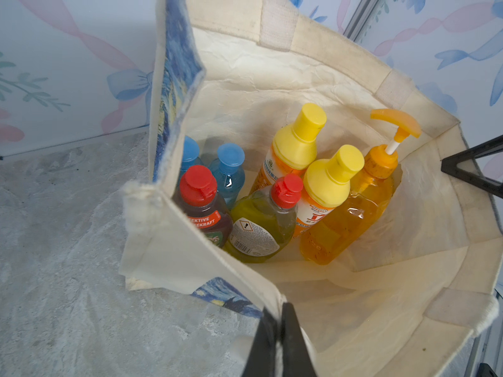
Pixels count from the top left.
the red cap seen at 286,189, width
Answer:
Close to 2.9 cm.
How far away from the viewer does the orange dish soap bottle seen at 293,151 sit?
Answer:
I'd say 23.2 cm.
